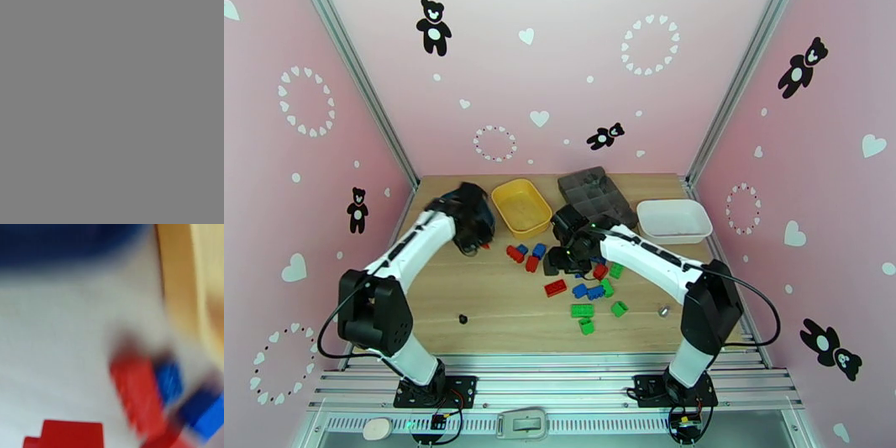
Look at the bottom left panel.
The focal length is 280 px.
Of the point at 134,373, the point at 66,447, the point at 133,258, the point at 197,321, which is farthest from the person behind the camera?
the point at 133,258

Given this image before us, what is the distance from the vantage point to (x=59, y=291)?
0.201 m

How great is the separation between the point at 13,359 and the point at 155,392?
109 mm

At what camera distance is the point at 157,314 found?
0.235 metres

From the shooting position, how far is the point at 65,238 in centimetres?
19.4

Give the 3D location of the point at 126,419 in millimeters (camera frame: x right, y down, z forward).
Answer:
(14, 73, 238)

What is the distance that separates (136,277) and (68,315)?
65mm

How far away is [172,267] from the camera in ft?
0.672

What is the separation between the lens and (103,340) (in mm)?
219

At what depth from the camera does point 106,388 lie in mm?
226

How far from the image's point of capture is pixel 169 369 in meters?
0.225

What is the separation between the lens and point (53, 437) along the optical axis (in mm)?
73

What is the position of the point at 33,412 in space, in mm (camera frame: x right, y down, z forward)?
(-60, 59, 205)

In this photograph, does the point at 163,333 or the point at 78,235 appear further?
the point at 163,333

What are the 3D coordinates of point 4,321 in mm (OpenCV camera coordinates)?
(-76, -11, 189)

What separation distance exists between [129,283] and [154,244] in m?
0.042

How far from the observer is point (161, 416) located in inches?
8.43

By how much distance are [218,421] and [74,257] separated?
0.201 meters

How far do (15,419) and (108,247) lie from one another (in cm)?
14.6

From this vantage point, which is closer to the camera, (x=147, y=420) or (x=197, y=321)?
(x=197, y=321)

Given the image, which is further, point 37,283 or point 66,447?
point 37,283

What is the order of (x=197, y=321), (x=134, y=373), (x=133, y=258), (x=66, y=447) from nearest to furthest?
(x=66, y=447) < (x=197, y=321) < (x=134, y=373) < (x=133, y=258)

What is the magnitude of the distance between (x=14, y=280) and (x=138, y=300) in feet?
0.326
